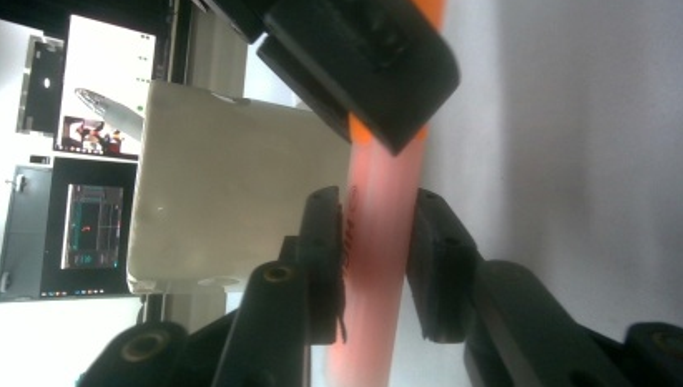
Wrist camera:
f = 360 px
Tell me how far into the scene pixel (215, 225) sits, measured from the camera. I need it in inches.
It's about 5.1 in away.

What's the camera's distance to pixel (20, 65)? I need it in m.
1.704 m or so.

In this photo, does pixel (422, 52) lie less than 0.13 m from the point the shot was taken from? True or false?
true

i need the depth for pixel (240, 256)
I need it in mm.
That's 135 mm.

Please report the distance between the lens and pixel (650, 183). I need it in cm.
About 8.8 cm.

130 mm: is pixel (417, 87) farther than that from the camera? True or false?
false

